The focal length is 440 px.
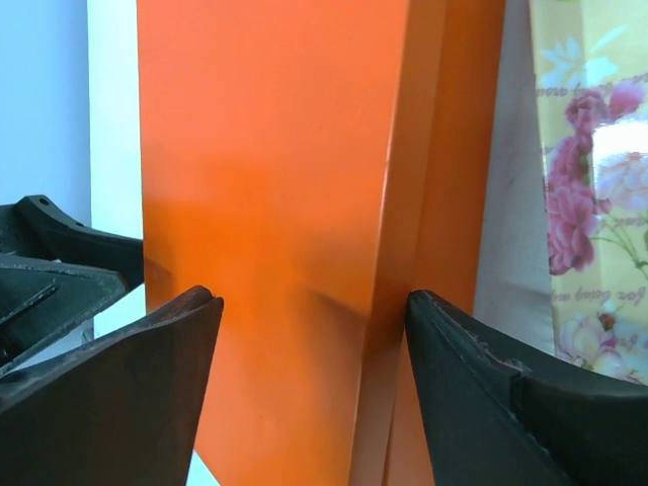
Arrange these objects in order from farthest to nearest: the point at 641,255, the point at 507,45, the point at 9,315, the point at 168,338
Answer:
1. the point at 9,315
2. the point at 507,45
3. the point at 641,255
4. the point at 168,338

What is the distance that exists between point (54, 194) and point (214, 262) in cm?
61.7

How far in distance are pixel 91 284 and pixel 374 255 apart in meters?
0.178

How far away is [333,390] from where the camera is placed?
0.494ft

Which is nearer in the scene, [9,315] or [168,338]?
[168,338]

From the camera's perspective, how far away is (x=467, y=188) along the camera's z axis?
0.166 meters

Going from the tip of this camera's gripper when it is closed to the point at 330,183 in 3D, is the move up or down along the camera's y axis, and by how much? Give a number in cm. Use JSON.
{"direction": "up", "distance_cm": 3.7}

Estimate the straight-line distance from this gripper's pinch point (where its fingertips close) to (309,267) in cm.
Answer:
1.1

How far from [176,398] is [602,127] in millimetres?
152

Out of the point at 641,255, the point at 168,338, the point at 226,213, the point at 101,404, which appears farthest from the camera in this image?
the point at 226,213

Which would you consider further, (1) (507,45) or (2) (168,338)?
(1) (507,45)

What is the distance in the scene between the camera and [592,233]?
5.76 inches

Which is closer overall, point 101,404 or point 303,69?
point 101,404

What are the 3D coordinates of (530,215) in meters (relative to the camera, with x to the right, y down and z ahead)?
(0.076, -0.010, 0.163)

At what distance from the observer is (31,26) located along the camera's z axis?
2.010ft

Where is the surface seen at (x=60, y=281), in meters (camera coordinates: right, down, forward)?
(-0.144, 0.021, 0.236)

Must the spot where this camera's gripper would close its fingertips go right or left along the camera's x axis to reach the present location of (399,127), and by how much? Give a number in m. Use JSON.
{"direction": "right", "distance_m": 0.026}

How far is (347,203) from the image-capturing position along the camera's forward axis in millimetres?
137

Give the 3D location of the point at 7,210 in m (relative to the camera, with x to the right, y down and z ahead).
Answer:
(-0.222, -0.023, 0.303)

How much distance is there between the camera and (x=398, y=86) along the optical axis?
11.9 centimetres

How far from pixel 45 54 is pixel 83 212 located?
243 millimetres

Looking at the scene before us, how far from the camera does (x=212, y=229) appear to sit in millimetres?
205

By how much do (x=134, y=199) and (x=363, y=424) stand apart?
451 millimetres

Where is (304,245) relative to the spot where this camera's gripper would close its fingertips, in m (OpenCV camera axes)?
(-0.002, -0.017, 0.006)

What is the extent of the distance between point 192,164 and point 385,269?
125mm

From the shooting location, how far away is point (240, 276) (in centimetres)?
18.9

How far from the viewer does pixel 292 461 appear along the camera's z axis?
172mm
